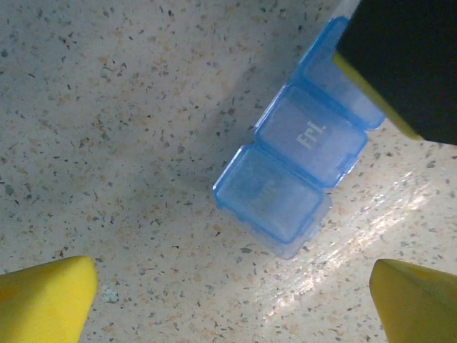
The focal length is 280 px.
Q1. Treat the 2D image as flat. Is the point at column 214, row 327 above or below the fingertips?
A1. below

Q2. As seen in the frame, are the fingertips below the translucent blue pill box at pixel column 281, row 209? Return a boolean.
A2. true

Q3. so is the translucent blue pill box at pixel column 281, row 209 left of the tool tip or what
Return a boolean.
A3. false

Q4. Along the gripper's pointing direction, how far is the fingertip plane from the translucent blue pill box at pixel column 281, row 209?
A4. 2.4 centimetres

